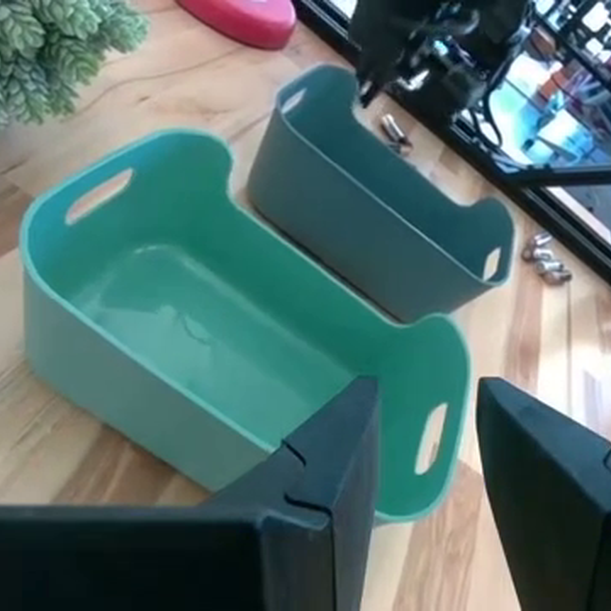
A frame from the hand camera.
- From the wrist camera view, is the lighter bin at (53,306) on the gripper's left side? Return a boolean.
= true
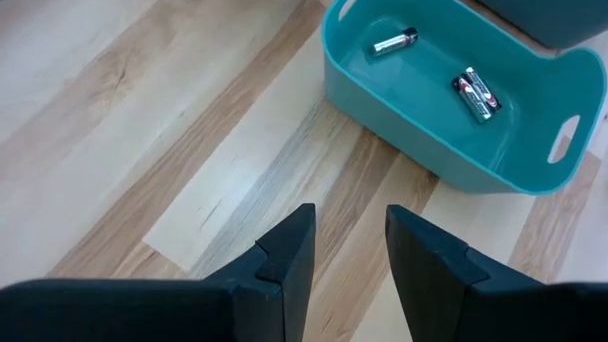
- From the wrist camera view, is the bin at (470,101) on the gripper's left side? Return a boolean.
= false
